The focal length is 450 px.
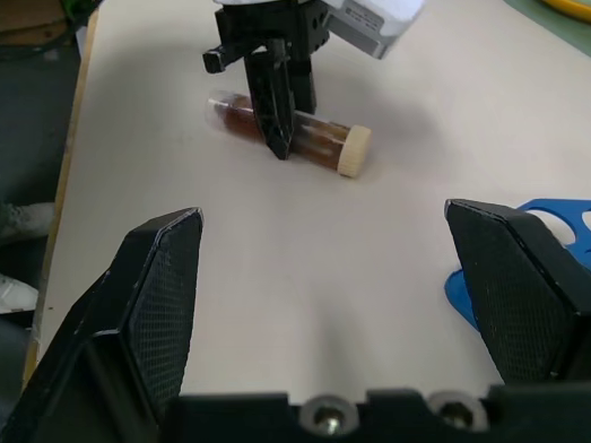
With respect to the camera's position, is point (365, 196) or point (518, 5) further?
point (518, 5)

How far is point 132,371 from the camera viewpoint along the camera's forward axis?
6.3 centimetres

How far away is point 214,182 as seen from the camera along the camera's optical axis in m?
0.283

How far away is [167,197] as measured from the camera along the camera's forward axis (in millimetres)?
269

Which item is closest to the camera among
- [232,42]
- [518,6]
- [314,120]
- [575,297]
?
[575,297]

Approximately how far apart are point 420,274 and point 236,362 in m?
0.117

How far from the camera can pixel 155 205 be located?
10.35 inches

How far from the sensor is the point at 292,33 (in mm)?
245

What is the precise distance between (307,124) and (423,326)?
0.485 ft

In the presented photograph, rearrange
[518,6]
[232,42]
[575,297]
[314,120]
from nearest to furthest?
[575,297], [232,42], [314,120], [518,6]

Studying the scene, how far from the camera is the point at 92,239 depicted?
241 mm

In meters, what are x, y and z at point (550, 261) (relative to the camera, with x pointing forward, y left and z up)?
(0.069, -0.039, -0.006)

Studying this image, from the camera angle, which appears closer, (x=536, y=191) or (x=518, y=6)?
(x=536, y=191)

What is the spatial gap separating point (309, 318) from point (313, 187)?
0.098 metres

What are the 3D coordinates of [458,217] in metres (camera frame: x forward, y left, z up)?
(0.100, -0.036, 0.001)

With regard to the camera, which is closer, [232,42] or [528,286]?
[528,286]

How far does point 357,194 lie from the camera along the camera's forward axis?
29.4 centimetres

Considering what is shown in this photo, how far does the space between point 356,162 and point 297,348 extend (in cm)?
13.2

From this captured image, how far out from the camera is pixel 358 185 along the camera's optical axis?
0.300 metres

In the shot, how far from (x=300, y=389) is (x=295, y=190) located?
0.426 feet

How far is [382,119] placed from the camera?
361mm

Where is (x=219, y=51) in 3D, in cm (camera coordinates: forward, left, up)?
(24.5, 4.2, 9.4)
